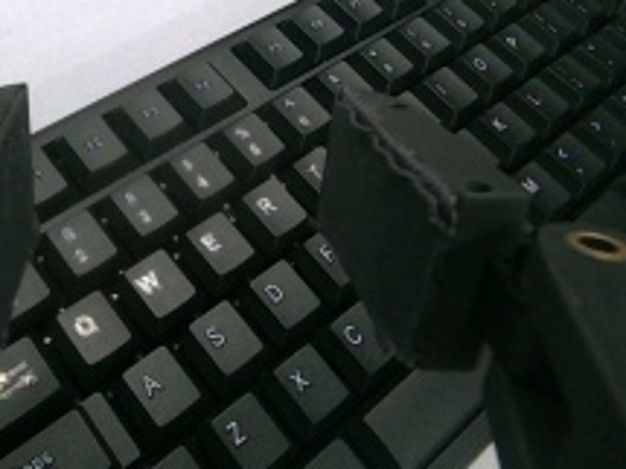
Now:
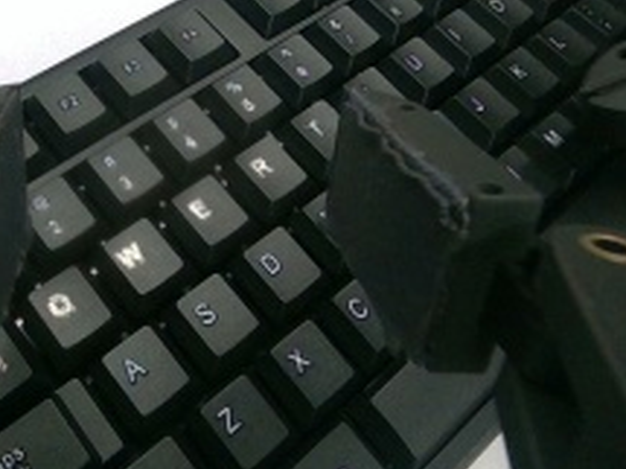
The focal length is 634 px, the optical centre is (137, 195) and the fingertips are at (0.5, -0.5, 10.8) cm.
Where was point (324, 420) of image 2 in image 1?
[322, 436]
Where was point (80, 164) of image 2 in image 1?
[103, 199]
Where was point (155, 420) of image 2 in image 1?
[170, 431]
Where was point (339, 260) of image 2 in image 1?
[336, 293]
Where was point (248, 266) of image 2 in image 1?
[254, 295]
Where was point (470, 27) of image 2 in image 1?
[455, 83]
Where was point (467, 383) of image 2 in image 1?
[454, 402]
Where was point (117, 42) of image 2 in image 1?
[137, 89]
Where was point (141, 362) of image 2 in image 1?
[157, 379]
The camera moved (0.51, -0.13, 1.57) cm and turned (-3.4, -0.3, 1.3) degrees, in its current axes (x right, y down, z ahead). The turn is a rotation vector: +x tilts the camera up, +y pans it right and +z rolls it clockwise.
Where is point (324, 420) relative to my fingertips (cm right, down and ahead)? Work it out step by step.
Same point in image 1: (322, 436)
Lens distortion: small
Corrected for the turn = (322, 436) rotated by (3.4, 0.3, -1.3) degrees = (327, 390)
Parallax in y = 390 - 420 = -30 px
Pixels from centre = 390 - 195 = 195 px
Depth = (focal length * move down - pixels from centre * move ahead) / parallax = (634 * (-0.13) - 195 * 1.57) / (-30) = (-82.42 - 306.15) / (-30) = -388.57 / (-30) = 13.0 cm
Right of the camera = (x - centre x) * depth / focal length = (324 - 137) * 13.0 / 634 = 3.8 cm
Down from the camera = (y - centre y) * depth / focal length = (420 - 195) * 13.0 / 634 = 4.6 cm
From the fingertips = (right, down, depth) - fingertips = (3.8, 4.6, 13.0) - (0.5, -0.5, 10.8) = (3.3, 5.1, 2.2) cm
Between the fingers? no
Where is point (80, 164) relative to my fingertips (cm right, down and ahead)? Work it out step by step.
Same point in image 1: (103, 199)
Lens distortion: small
Corrected for the turn = (103, 199) rotated by (3.4, 0.3, -1.3) degrees = (106, 162)
Parallax in x = 106 - 80 = 26 px
Pixels from centre = 106 - 137 = -31 px
Depth = (focal length * move right - pixels from centre * move ahead) / parallax = (634 * 0.51 - (-31) * 1.57) / 26 = (323.34 - (-48.67)) / 26 = 372.01 / 26 = 14.3 cm
Right of the camera = (x - centre x) * depth / focal length = (80 - 137) * 14.3 / 634 = -1.3 cm
Down from the camera = (y - centre y) * depth / focal length = (164 - 195) * 14.3 / 634 = -0.7 cm
From the fingertips = (right, down, depth) - fingertips = (-1.3, -0.7, 14.3) - (0.5, -0.5, 10.8) = (-1.8, -0.2, 3.5) cm
Between the fingers? no
